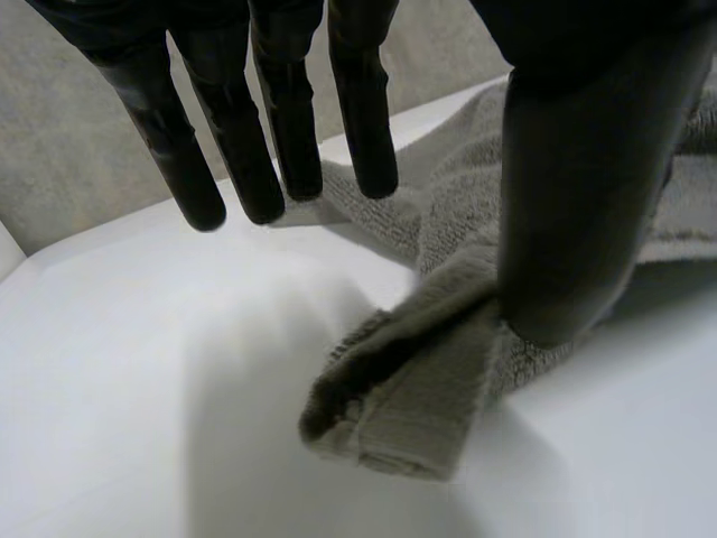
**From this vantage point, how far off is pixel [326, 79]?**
64.9 centimeters

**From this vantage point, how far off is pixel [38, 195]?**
58.7 centimeters

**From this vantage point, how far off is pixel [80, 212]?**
61.0 centimeters

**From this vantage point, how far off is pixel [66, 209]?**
60.3 centimeters

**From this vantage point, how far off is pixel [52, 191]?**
59.0 centimeters

